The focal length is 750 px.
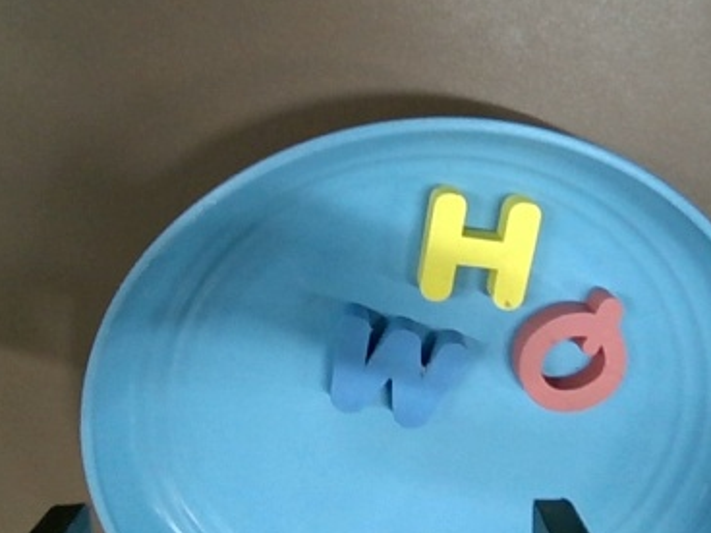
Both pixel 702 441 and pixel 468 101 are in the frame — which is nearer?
pixel 468 101

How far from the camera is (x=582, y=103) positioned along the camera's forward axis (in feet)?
0.653

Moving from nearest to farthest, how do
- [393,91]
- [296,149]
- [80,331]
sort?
[296,149] < [393,91] < [80,331]

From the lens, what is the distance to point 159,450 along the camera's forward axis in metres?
0.226

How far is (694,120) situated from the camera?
201 millimetres

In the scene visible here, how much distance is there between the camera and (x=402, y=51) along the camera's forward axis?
193 mm

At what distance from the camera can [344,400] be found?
0.729 feet

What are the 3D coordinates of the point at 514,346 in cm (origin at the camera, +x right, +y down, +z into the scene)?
(4.6, 2.3, 21.9)

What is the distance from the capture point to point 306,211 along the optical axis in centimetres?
20.3

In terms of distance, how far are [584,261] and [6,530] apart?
0.207m

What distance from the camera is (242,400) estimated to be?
0.227 meters

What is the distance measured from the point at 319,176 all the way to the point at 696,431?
0.138 meters

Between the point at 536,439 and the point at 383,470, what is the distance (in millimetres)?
49

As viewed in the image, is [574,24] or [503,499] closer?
[574,24]

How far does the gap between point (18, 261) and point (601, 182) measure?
0.537 feet

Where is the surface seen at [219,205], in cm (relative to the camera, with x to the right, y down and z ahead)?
(-3.4, -1.5, 18.5)

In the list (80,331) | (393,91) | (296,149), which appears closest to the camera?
(296,149)

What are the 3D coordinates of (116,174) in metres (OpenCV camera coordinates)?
(-0.066, -0.025, 0.206)

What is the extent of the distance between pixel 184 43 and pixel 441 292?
0.314 ft

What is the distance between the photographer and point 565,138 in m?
0.175

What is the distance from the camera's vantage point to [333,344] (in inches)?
8.71

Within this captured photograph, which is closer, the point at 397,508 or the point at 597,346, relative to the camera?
the point at 597,346

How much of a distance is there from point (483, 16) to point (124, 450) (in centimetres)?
15.8
